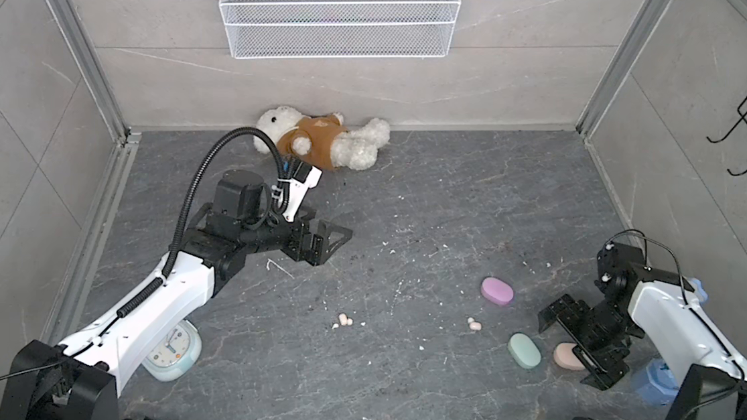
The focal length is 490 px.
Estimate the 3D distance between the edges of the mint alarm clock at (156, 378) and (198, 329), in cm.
10.2
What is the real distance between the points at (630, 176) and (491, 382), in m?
0.60
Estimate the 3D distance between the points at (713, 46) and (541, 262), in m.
0.50
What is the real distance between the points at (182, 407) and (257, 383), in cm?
12.8
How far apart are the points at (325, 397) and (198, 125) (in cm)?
74.4
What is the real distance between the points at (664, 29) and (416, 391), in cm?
88.2
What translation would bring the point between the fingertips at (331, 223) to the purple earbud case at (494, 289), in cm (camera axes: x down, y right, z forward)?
14.0, 31.2, 12.0
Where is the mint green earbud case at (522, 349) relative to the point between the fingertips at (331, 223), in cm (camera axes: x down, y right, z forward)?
22.7, 33.6, 4.7
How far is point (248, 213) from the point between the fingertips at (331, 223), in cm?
18.9
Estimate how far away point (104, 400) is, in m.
0.41
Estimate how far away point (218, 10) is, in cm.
86.9
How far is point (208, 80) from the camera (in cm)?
115.3
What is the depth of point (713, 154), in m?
0.87
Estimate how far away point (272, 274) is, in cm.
97.7
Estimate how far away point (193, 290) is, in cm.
56.3
